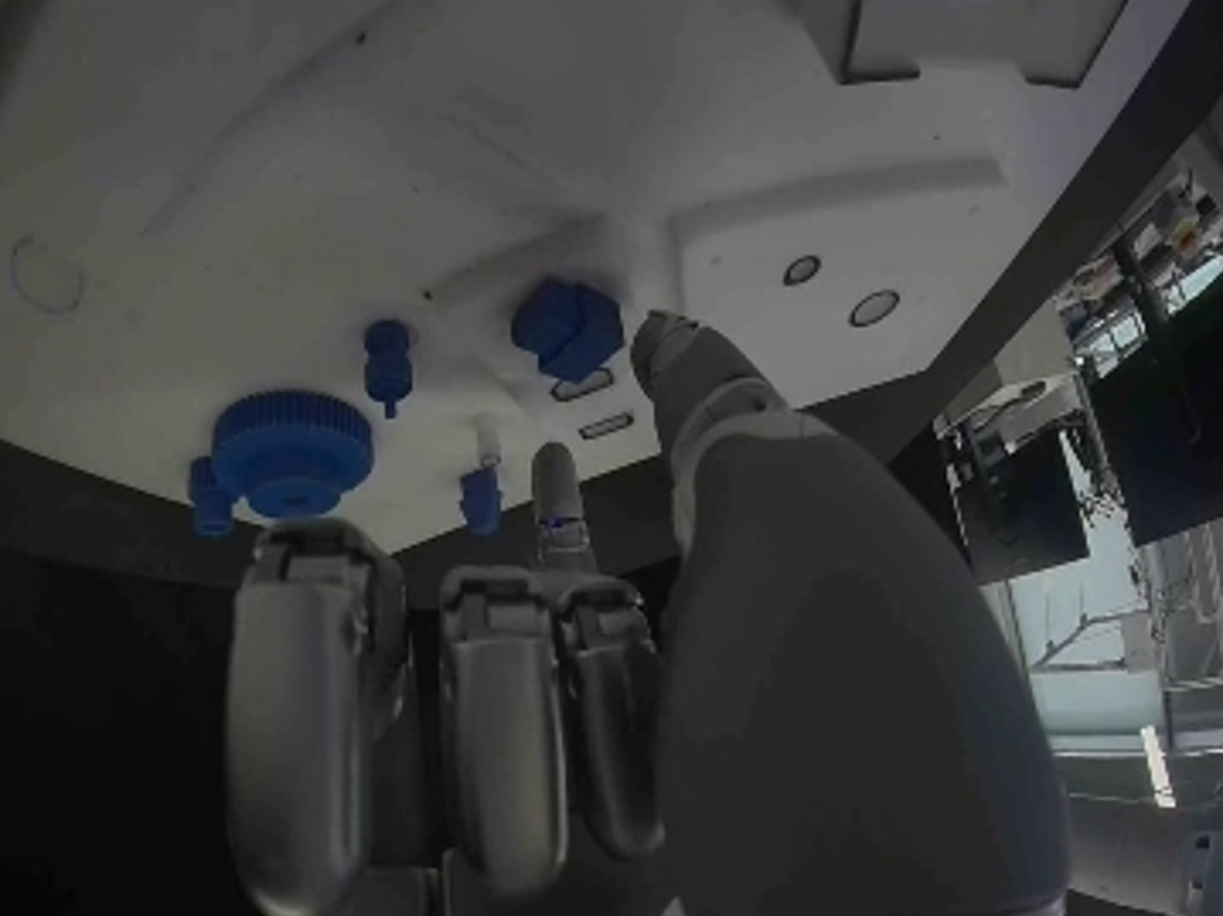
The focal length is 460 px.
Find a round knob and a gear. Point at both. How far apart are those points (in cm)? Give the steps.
Round knob: at (570, 325), depth ≈ 11.7 cm
Gear: at (291, 447), depth ≈ 11.9 cm
Difference across the image ≈ 10.2 cm
Depth difference = 11.9 - 11.7 = 0.2 cm
Straight-line distance = √(difference across the image² + depth difference²) = √(10.2² + 0.2²) = 10.2 cm
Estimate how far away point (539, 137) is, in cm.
8.3
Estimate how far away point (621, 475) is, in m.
0.300
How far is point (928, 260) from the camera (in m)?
0.148
